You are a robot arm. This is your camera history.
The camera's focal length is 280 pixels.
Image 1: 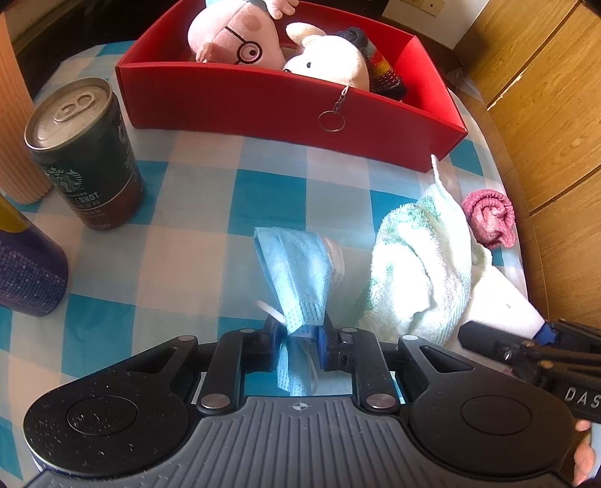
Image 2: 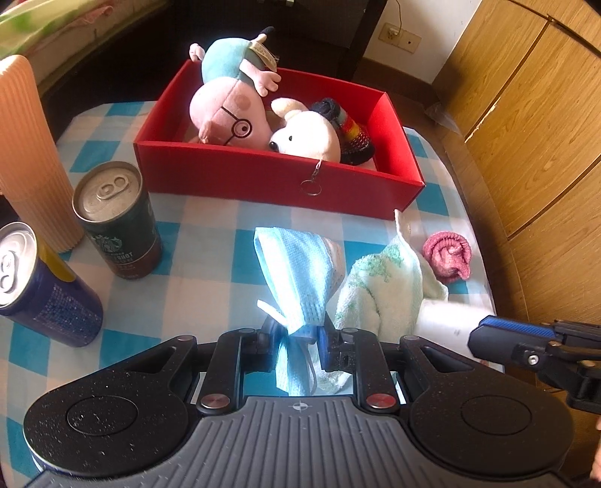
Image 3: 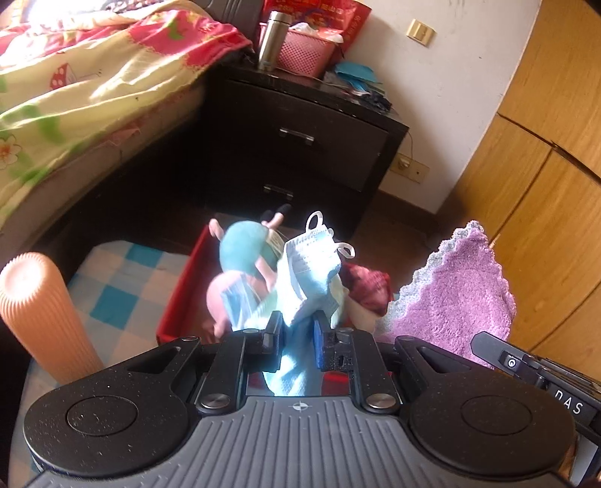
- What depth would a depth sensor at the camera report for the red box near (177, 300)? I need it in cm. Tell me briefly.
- Roughly 29.1 cm from the viewpoint.
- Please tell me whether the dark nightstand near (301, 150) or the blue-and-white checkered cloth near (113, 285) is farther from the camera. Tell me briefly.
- The dark nightstand.
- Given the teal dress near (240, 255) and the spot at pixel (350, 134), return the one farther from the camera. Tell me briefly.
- The spot at pixel (350, 134) is further away.
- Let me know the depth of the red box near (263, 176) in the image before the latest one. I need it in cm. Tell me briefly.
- Roughly 25.3 cm.
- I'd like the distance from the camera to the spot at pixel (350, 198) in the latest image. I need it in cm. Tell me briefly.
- It's roughly 81.6 cm from the lens.
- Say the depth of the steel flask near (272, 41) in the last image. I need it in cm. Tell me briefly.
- It's roughly 61.8 cm from the lens.
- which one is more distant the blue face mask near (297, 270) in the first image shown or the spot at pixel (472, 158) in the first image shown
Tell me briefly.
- The spot at pixel (472, 158) in the first image shown is farther.
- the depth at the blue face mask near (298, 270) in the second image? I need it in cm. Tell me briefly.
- It's about 13.2 cm away.
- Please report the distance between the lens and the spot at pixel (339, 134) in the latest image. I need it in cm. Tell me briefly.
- Its depth is about 68.9 cm.
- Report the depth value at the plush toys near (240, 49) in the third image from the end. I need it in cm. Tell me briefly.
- Roughly 18.2 cm.
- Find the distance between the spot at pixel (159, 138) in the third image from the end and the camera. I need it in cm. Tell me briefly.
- Depth: 20.1 cm.
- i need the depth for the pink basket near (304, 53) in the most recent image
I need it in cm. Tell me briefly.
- 70.3 cm or so.
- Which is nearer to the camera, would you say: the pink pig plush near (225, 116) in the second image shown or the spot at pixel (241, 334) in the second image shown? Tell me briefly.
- The closer one is the spot at pixel (241, 334) in the second image shown.
